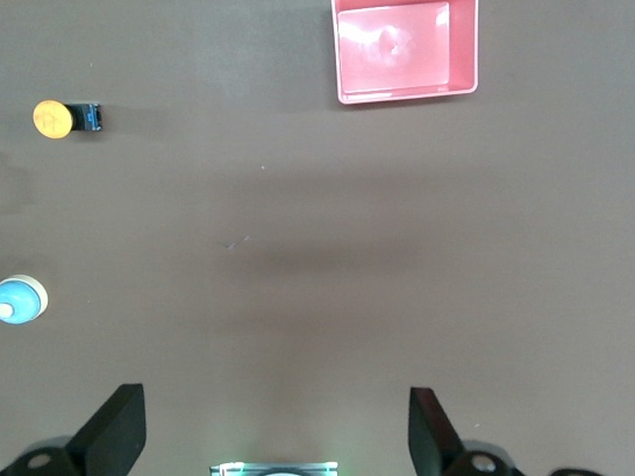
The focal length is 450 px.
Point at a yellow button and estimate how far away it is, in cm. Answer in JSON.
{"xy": [54, 119], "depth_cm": 46.2}
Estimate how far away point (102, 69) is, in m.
0.52
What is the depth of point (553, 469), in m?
0.69
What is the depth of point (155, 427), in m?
0.66
